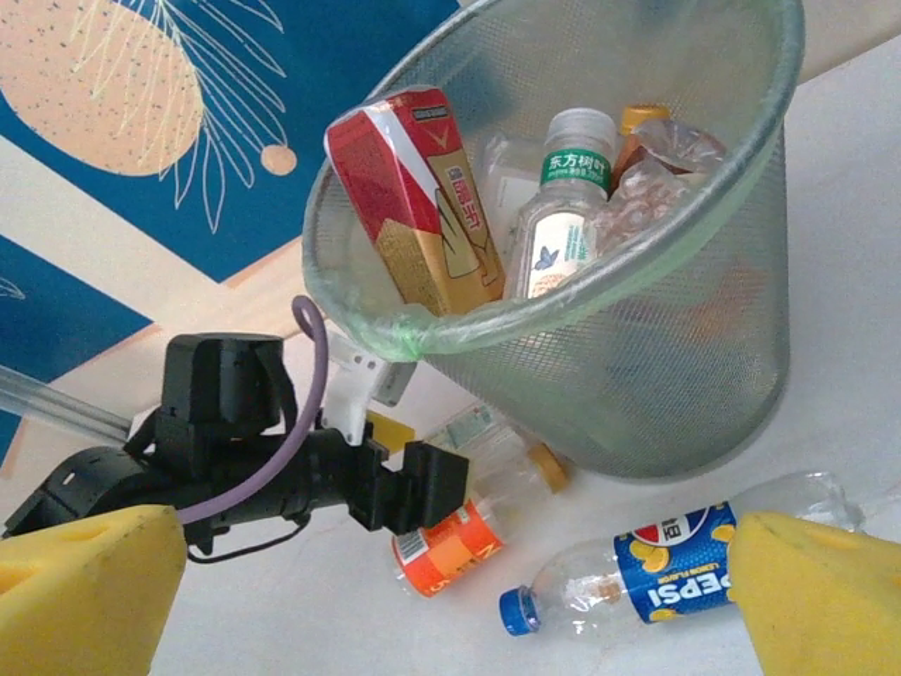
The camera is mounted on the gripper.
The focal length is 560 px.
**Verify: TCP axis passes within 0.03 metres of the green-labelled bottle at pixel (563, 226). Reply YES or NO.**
NO.

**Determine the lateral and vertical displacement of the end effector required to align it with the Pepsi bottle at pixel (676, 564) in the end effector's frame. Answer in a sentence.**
Translate 0.136 metres right and 0.201 metres down.

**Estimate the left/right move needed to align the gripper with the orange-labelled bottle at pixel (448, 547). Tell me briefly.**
From here, 0.003 metres left.

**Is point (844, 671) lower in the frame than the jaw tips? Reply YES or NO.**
YES.

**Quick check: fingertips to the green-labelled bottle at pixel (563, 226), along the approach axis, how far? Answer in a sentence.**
That'd be 0.214 metres.

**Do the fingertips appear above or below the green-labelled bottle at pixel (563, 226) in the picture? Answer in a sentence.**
The fingertips appear below the green-labelled bottle at pixel (563, 226) in the picture.

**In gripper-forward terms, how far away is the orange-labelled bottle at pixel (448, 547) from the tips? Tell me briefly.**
0.239 metres forward.

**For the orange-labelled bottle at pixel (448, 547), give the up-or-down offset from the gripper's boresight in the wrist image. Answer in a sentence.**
The orange-labelled bottle at pixel (448, 547) is 0.263 metres down.

